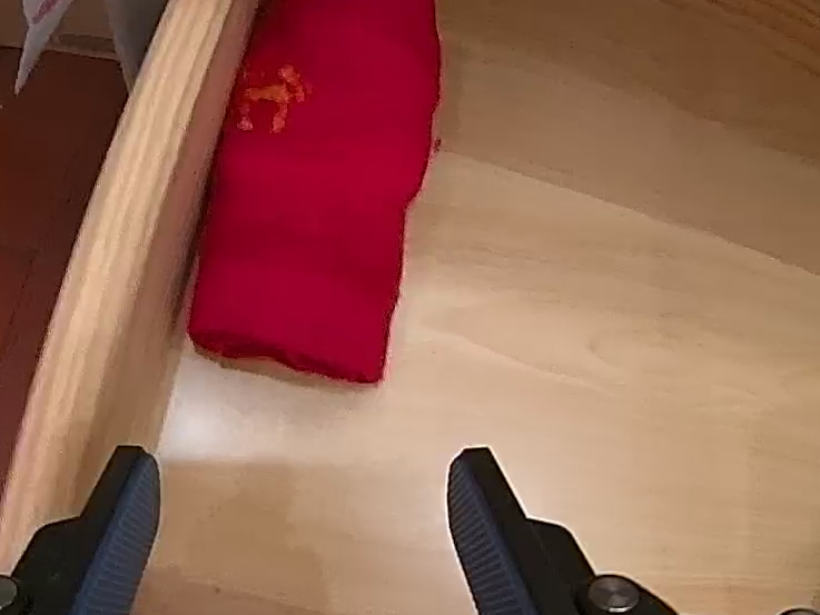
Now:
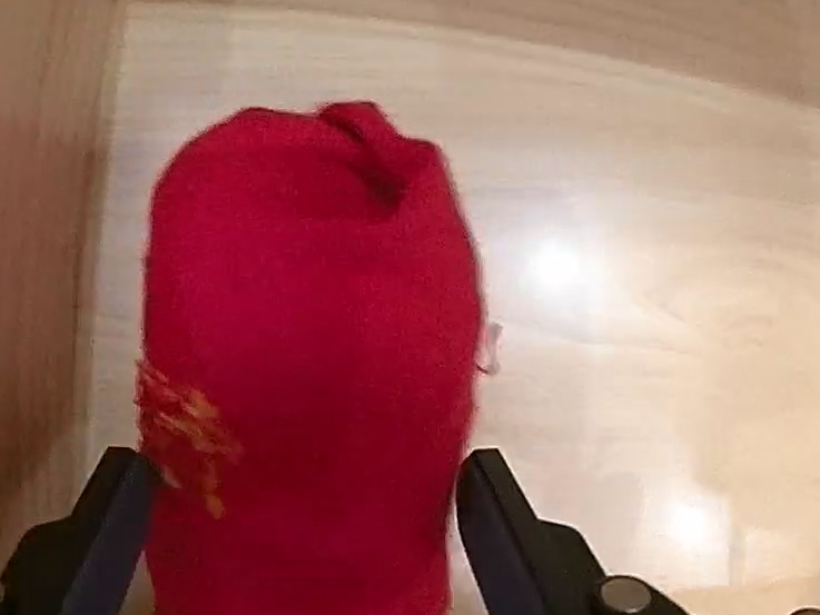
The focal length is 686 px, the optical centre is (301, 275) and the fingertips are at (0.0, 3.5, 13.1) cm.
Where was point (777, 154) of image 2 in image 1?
[688, 262]
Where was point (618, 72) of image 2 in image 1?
[575, 198]
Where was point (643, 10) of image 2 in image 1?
[596, 162]
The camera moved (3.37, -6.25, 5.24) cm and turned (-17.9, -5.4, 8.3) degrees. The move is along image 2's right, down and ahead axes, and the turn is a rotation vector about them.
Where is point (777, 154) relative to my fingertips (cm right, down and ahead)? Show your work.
Match in image 1: (688, 262)
Lens distortion: large, but it has little effect on this depth
Corrected for the turn = (688, 262) rotated by (17.9, 5.4, -8.3) degrees = (788, -40)
Shift in y = -40 − 154 = -194 px
Pixels from centre = -40 − 275 = -315 px
Depth = (focal length × move down − pixels from centre × move ahead) ÷ shift = (686 × (-6.25) − (-315) × 5.24) ÷ (-194) = (-4287.5 − (-1650.6)) ÷ (-194) = -2636.9 ÷ (-194) = 13.6 cm
Right of the camera ≈ 11.6 cm
Down from the camera ≈ -3.0 cm
Offset = (right, down, depth) − fingertips = (11.6, -3.0, 13.6) − (0.0, 3.5, 13.1) = (11.6, -6.5, 0.5) cm
Is that point where the fingertips would close? no
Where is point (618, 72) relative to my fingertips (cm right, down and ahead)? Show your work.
Match in image 1: (575, 198)
Lens distortion: large, but it has little effect on this depth
Corrected for the turn = (575, 198) rotated by (17.9, 5.4, -8.3) degrees = (653, -96)
Shift in y = -96 − 72 = -168 px
Pixels from centre = -96 − 275 = -371 px
Depth = (focal length × move down − pixels from centre × move ahead) ÷ shift = (686 × (-6.25) − (-371) × 5.24) ÷ (-168) = (-4287.5 − (-1944.04)) ÷ (-168) = -2343.46 ÷ (-168) = 13.9 cm
Right of the camera ≈ 7.1 cm
Down from the camera ≈ -4.6 cm
Offset = (right, down, depth) − fingertips = (7.1, -4.6, 13.9) − (0.0, 3.5, 13.1) = (7.1, -8.1, 0.8) cm
Is that point where the fingertips would close? no
